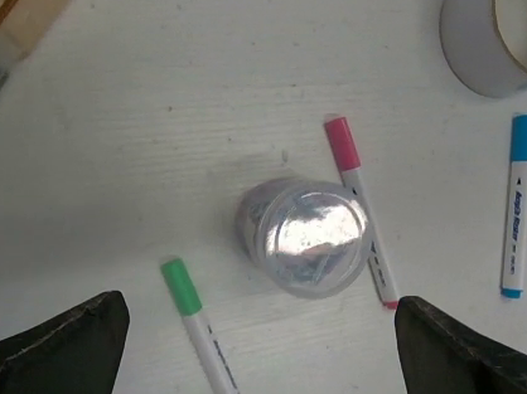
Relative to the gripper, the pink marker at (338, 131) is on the right.
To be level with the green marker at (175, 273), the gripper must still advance 3.1 inches.
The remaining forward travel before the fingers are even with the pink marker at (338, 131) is 6.0 inches.
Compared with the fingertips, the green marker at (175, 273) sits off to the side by 2.0 inches left.
